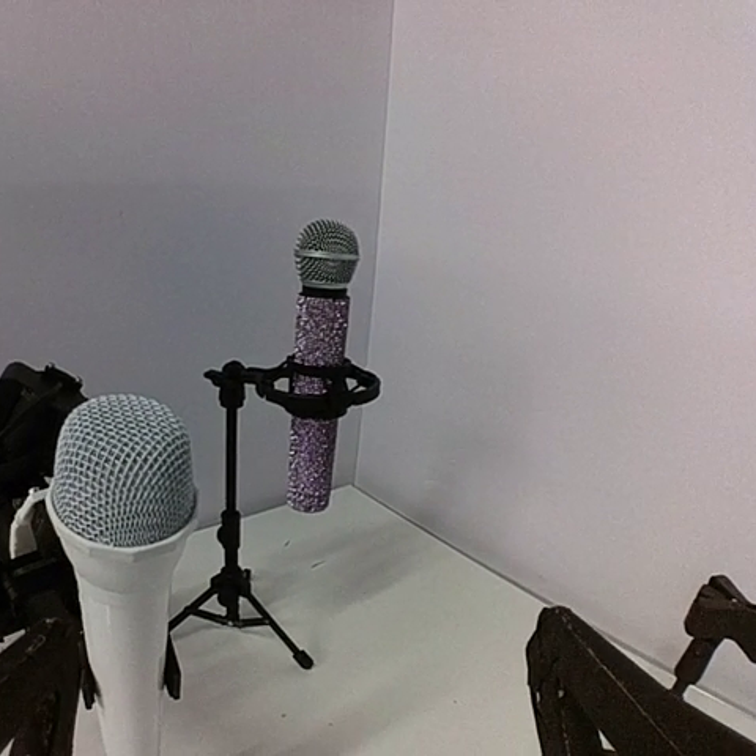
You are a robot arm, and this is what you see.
- With two side-by-side cameras at this spot, which would have the bigger pixel offset between views: the white microphone at (122, 496) or the purple-glitter microphone at (328, 244)?
- The white microphone
- If the image were rotated 180 degrees, which side of the white microphone at (122, 496) would the purple-glitter microphone at (328, 244) be on, right or left?
- Left
- Taking x as the pixel column, increasing rightward, which object would argmin over x return: the purple-glitter microphone at (328, 244) or the white microphone at (122, 496)?
- The white microphone
